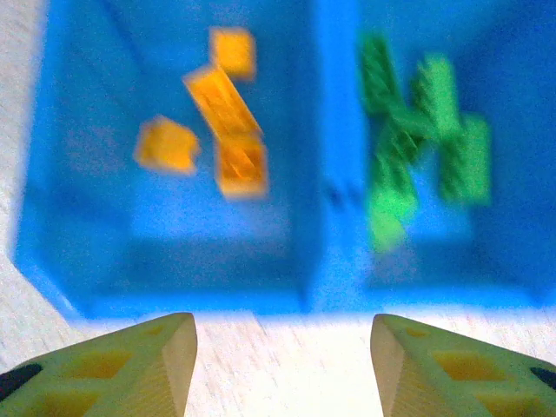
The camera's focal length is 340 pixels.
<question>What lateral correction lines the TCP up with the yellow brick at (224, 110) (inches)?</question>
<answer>1.8 in left.</answer>
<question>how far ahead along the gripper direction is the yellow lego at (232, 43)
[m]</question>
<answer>The yellow lego at (232, 43): 0.234 m.</answer>
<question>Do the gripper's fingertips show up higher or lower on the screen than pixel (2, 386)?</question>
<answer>In the photo, the gripper's fingertips appear higher than pixel (2, 386).</answer>
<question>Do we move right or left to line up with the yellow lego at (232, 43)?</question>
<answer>Pretty sure it's left.</answer>
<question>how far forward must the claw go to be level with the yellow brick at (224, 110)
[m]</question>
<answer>Around 0.198 m forward.</answer>
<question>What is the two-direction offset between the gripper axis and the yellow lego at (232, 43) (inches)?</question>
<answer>Move 1.7 in left and 2.7 in up.</answer>
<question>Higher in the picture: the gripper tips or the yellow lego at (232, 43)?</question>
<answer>In the picture, the yellow lego at (232, 43) appears higher than the gripper tips.</answer>
